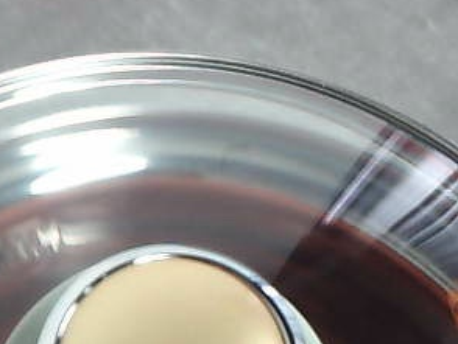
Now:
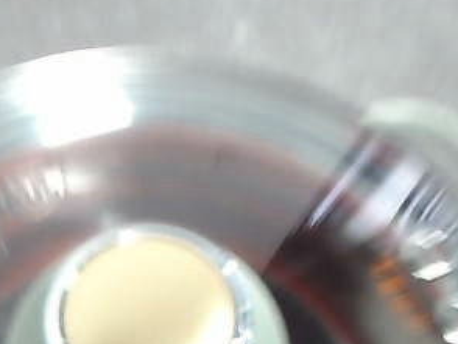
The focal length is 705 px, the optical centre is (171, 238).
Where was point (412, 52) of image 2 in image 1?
[428, 104]
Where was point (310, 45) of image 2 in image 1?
hidden
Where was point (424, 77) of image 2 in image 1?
[444, 129]
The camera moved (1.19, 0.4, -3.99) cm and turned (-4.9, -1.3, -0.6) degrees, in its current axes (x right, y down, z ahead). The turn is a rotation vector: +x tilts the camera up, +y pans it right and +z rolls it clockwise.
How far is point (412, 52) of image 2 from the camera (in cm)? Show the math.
Match in image 1: (428, 104)
Lens distortion: small
Corrected for the turn = (428, 104) rotated by (4.9, 1.3, 0.6) degrees = (453, 42)
Shift in x = 453 - 412 = 41 px
Pixels from centre = 453 - 171 = 282 px
Depth = (focal length * move right - pixels from centre * move ahead) / shift = (705 * 1.19 - 282 * (-3.99)) / 41 = (838.95 - (-1125.18)) / 41 = 1964.13 / 41 = 47.9 cm
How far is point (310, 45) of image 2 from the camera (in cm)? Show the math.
Match in image 1: hidden, so can't triangulate
Depth by eye: about 47.2 cm
